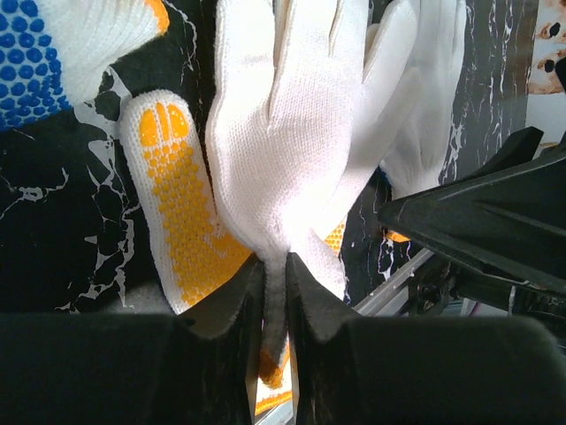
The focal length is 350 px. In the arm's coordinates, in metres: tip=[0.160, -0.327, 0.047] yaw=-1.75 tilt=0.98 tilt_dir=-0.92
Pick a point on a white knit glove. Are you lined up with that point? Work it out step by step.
White knit glove: at (279, 124)
Going straight down, the gripper lands at: (232, 244)
Offset right in the image ≈ 0.016 m
Offset up in the image ≈ 0.057 m
Image right, in the arm's axes = (cos(yaw), sin(yaw)) = (cos(-1.75), sin(-1.75)) = (-0.178, -0.984)
Image up, in the arm's axes = (-sin(yaw), cos(yaw)) = (0.984, -0.178)
Move = offset right × image right + offset up × image up = 0.016 × (-0.178, -0.984) + 0.057 × (0.984, -0.178) = (0.053, -0.026) m
Target = tip + move = (0.160, -0.327) + (0.053, -0.026) = (0.213, -0.353) m
Length of the move = √(0.053² + (-0.026)²) = 0.059 m
Lined up (within 0.02 m)? 0.059 ≥ 0.02, so no
